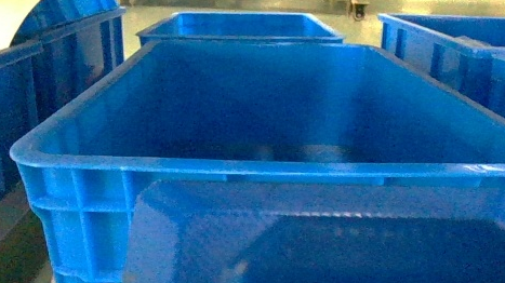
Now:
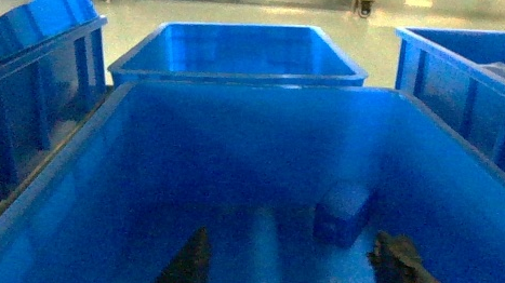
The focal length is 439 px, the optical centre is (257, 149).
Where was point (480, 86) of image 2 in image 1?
[441, 48]
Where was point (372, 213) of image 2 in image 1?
[351, 144]
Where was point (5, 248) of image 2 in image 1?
[95, 100]
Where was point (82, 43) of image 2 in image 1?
[107, 26]
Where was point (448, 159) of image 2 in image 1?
[400, 79]
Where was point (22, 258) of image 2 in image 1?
[102, 113]
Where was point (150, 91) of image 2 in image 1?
[172, 46]
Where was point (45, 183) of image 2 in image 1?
[110, 79]
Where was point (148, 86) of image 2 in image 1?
[171, 43]
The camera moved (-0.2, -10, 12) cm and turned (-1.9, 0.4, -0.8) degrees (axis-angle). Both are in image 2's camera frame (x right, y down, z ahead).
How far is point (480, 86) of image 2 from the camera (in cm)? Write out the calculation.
Match in image 1: (441, 48)
Lens distortion: small
Without the rotation = (441, 48) rotated by (1.9, -0.4, 0.8) degrees = (440, 35)
Parallax in y = 35 - 86 = -51 px
Pixels from centre = 35 - 149 = -114 px
Depth = (focal length * move down - pixels from centre * move ahead) / parallax = (439 * (-10) - (-114) * 12) / (-51) = (-4390 - (-1368)) / (-51) = -3022 / (-51) = 59.3 cm
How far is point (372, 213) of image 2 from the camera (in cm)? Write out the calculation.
Match in image 1: (351, 144)
Lens distortion: small
Without the rotation = (351, 144) rotated by (1.9, -0.4, 0.8) degrees = (348, 131)
Parallax in y = 131 - 213 = -82 px
Pixels from centre = 131 - 149 = -18 px
Depth = (focal length * move down - pixels from centre * move ahead) / parallax = (439 * (-10) - (-18) * 12) / (-82) = (-4390 - (-216)) / (-82) = -4174 / (-82) = 50.9 cm
